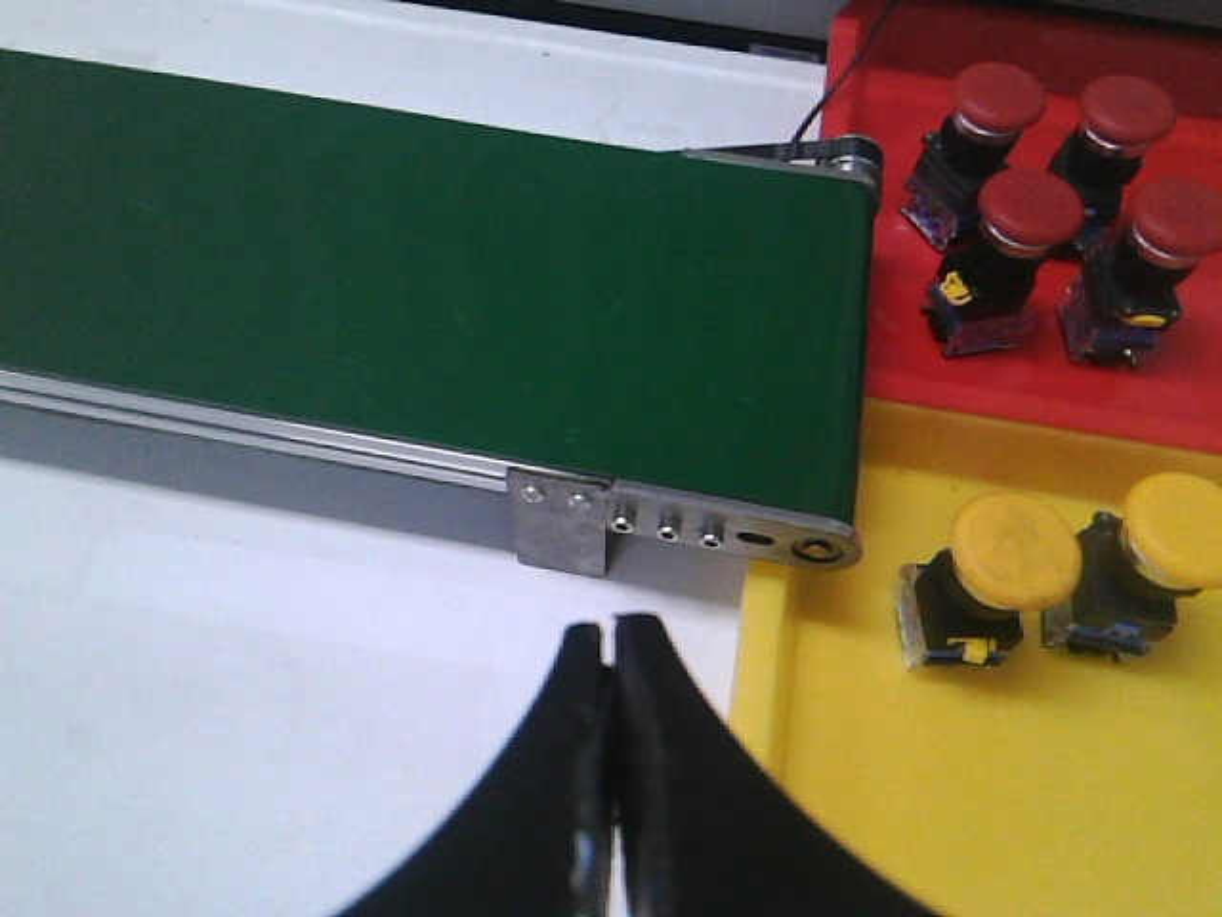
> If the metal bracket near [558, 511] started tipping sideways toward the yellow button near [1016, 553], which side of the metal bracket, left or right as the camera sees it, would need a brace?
Right
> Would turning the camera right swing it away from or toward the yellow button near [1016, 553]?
Toward
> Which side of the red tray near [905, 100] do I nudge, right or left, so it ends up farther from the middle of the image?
Left
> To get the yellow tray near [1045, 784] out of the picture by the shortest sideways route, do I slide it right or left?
Right
